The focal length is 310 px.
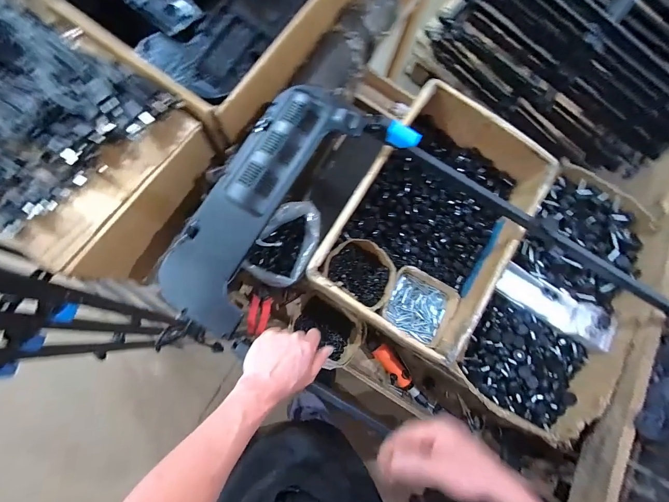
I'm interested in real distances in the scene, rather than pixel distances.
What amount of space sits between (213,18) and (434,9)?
154.9 cm

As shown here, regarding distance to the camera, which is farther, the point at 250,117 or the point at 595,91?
the point at 595,91

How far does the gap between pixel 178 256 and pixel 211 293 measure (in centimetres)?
8.6

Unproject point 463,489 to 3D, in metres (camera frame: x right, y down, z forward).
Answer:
(0.161, 0.297, 0.383)

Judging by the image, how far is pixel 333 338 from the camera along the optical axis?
2.486 ft

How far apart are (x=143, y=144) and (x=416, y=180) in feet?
2.042

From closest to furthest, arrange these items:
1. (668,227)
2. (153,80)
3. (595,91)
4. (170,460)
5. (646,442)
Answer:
(170,460)
(153,80)
(646,442)
(668,227)
(595,91)

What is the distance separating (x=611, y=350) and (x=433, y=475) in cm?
58.3

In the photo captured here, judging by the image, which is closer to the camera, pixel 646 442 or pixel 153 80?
pixel 153 80

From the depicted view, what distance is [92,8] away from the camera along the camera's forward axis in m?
0.601

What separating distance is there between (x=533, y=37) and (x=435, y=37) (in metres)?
0.418

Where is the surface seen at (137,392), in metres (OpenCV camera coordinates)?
(-0.858, 0.614, 1.336)

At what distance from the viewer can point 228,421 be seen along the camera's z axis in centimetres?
39.5

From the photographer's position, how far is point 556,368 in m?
0.711

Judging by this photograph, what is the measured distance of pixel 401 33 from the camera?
44.62 inches

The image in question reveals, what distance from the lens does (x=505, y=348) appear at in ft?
2.336

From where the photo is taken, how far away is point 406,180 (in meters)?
0.790

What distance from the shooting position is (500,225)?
760 mm

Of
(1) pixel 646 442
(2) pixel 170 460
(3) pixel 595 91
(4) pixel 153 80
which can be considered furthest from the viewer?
(3) pixel 595 91

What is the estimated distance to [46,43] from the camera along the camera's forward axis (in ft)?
1.537

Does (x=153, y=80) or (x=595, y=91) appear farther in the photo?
(x=595, y=91)

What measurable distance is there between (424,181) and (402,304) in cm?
33.6

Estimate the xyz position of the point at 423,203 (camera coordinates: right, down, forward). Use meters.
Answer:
(0.228, -0.122, 0.789)
